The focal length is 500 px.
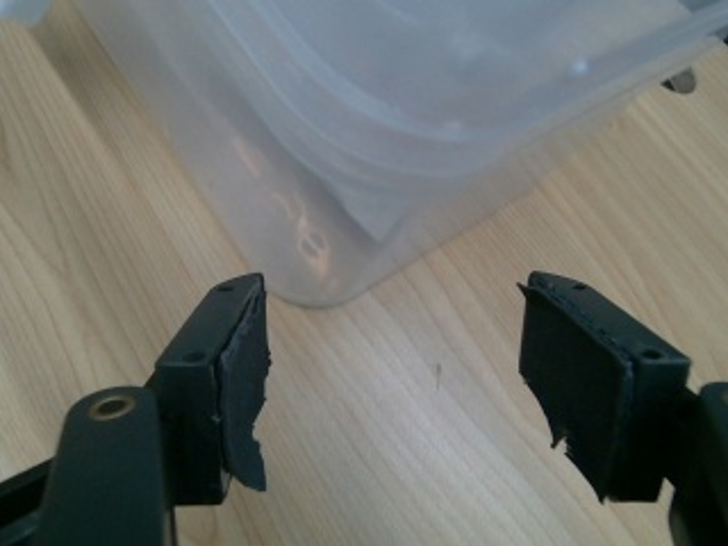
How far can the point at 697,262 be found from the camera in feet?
0.901

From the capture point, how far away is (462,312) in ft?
0.709

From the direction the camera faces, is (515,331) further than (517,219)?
No

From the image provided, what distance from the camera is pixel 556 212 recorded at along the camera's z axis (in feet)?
0.845

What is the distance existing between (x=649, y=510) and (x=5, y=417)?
24.2cm

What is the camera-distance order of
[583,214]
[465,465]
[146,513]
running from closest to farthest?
1. [146,513]
2. [465,465]
3. [583,214]

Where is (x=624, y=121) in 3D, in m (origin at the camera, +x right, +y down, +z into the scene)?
(0.161, -0.094, 0.307)

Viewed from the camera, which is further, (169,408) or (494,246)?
(494,246)

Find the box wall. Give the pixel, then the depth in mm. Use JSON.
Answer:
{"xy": [328, 228], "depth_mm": 212}

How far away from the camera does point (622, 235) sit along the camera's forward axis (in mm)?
265

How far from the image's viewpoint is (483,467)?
0.191m

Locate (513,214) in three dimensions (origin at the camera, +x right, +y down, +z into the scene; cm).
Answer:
(7.4, -2.9, 24.7)

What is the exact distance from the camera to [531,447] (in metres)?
0.201

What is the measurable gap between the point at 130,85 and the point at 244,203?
7.4 cm

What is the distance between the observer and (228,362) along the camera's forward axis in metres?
0.073

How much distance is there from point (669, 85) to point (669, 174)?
82 mm

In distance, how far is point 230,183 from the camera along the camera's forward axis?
0.207 meters

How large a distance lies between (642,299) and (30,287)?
269mm
